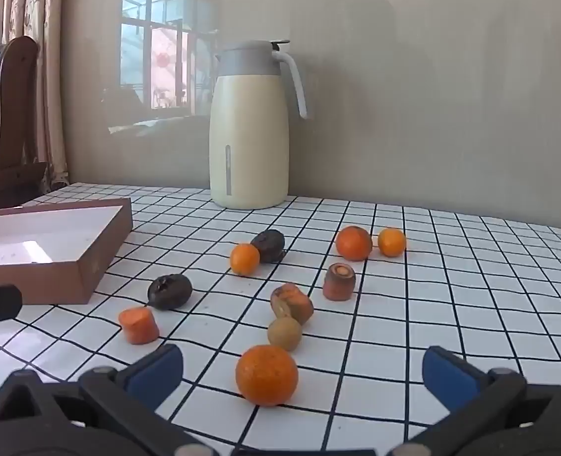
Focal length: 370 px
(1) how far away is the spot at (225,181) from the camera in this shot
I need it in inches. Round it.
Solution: 23 inches
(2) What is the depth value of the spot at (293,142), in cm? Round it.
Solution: 68 centimetres
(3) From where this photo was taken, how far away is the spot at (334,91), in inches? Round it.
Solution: 25 inches
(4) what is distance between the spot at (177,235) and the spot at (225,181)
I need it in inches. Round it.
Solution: 5 inches
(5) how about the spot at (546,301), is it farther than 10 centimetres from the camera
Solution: yes
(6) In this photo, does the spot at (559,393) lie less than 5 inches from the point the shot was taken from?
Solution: yes
